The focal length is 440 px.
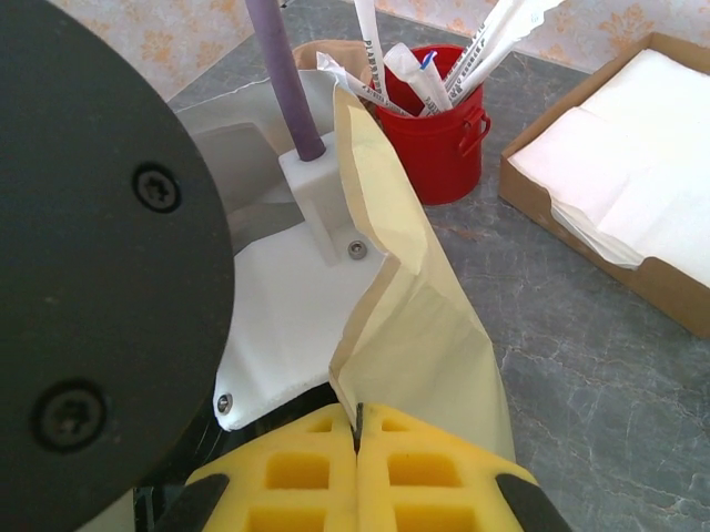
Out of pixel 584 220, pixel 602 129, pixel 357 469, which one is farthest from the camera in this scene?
pixel 602 129

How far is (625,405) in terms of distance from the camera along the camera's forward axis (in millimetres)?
311

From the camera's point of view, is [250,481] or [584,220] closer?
[250,481]

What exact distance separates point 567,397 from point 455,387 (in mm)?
239

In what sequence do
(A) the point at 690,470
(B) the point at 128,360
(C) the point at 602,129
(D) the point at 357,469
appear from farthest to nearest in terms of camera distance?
(C) the point at 602,129, (A) the point at 690,470, (D) the point at 357,469, (B) the point at 128,360

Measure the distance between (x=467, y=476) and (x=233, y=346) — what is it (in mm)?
84

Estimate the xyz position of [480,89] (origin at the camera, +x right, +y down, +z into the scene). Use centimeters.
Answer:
(9.9, -14.1, 35.1)

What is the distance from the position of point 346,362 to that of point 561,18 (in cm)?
54.2

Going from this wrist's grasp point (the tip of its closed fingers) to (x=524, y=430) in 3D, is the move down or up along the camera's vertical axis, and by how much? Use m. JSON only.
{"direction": "down", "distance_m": 0.089}

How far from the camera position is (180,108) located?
63.7cm

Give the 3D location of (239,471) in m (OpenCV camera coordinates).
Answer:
(-0.018, 0.032, 0.065)

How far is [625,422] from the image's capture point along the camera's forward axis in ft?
1.003

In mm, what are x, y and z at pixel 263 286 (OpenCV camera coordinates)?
(-29, 7, 133)

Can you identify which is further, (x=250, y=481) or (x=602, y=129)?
(x=602, y=129)

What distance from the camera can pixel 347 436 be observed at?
0.076 meters

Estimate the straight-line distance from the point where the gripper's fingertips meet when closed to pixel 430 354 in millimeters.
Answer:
35

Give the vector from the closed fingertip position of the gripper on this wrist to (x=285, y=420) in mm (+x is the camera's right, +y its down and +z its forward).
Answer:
(-24, 15, 45)

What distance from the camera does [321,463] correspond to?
0.071m

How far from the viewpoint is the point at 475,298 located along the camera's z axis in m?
0.379

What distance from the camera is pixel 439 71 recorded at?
0.397 m

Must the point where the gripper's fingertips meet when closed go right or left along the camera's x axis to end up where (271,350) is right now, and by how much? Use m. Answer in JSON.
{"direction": "left", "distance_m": 0.025}

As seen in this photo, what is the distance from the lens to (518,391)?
333mm

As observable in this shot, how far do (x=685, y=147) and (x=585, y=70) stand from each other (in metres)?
0.186

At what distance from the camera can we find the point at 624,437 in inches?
11.88

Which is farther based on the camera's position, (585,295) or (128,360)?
(585,295)

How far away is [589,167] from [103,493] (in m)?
0.405

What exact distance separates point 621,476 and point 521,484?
0.982ft
